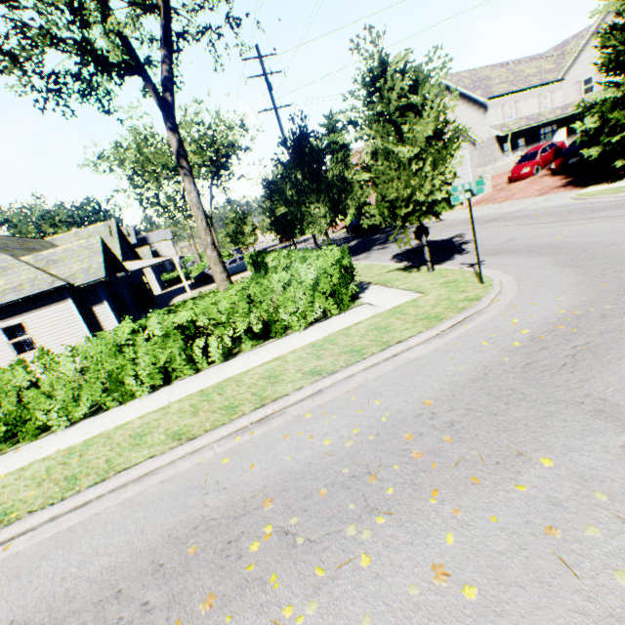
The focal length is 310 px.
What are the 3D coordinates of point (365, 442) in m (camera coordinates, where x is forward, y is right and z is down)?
(4.08, 0.70, 1.70)

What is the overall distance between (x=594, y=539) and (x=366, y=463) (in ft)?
6.67

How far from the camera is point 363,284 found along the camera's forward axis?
37.6 ft

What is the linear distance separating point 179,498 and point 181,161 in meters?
12.8

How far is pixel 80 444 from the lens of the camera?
6.27 m

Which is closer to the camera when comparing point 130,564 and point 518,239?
point 130,564

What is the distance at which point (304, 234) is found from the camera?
61969 mm

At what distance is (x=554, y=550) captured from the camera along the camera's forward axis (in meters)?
2.40

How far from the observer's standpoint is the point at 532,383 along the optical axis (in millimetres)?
4180

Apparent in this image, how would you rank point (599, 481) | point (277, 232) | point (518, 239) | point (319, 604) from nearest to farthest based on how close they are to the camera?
1. point (319, 604)
2. point (599, 481)
3. point (518, 239)
4. point (277, 232)

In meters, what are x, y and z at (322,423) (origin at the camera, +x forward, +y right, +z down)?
(4.75, 0.16, 1.68)

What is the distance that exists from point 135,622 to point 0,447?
7734mm

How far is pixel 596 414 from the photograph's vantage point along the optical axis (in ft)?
11.2

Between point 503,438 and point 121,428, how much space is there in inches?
267

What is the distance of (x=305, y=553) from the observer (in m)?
2.96

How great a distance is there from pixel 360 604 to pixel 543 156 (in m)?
30.4

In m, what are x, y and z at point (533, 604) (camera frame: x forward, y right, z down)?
(2.16, 1.53, 2.01)

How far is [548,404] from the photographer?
3.76m

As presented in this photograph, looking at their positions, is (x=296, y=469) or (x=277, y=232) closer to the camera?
(x=296, y=469)

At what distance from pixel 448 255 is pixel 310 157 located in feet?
27.4

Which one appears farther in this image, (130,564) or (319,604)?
(130,564)

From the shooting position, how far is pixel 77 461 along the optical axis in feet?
18.6

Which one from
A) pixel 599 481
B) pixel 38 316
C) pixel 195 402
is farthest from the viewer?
pixel 38 316
